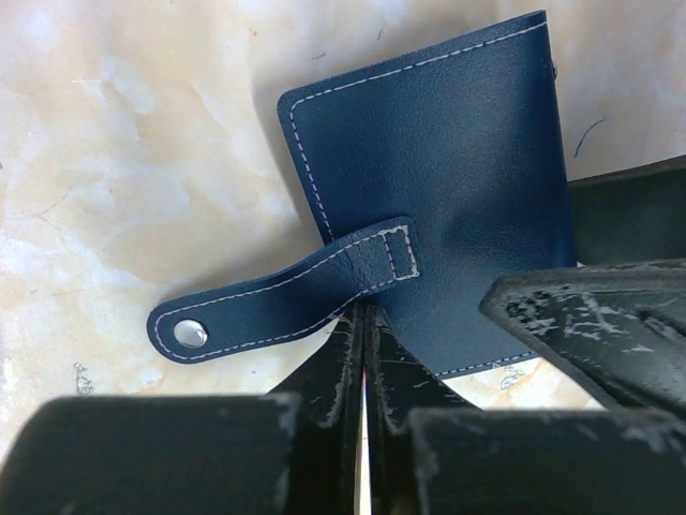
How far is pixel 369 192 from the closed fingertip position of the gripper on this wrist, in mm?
42

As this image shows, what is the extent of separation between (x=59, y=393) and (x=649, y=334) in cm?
15.4

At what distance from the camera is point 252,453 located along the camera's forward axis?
3.1 cm

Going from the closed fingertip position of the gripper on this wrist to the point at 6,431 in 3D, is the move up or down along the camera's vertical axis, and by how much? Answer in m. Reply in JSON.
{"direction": "down", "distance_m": 0.030}

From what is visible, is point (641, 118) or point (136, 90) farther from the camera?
point (641, 118)

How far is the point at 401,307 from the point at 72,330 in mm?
95

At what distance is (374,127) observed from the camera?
0.406ft

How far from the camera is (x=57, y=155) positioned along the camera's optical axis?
0.118 metres

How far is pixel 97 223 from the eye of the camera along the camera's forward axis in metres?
0.126

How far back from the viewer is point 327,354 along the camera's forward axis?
0.333ft

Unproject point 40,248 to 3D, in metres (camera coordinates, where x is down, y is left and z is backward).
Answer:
(-0.002, 0.079, -0.123)

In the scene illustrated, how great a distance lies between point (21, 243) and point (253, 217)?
59 millimetres

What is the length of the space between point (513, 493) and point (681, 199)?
5.75 inches

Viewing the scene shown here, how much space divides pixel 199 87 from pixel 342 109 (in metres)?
0.038

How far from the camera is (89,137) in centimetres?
12.0

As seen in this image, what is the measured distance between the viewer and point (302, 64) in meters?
0.130

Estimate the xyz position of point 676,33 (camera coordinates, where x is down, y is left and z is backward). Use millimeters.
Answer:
(-84, -126, -167)

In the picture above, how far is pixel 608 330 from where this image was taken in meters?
0.101

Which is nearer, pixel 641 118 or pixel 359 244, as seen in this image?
pixel 359 244

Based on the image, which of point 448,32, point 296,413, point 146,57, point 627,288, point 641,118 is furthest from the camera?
point 641,118

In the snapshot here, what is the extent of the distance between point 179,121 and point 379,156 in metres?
0.054

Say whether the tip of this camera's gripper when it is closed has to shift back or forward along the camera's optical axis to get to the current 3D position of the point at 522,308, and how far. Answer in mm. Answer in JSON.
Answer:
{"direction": "back", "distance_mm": 39}

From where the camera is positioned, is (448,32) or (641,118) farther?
(641,118)

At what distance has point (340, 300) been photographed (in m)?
0.137

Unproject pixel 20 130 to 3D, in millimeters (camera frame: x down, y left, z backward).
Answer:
(-31, 78, -115)

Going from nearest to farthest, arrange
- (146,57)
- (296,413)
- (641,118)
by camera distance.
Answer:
(296,413), (146,57), (641,118)

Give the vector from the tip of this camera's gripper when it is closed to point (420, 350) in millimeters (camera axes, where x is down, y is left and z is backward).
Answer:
(11, -19, -3)
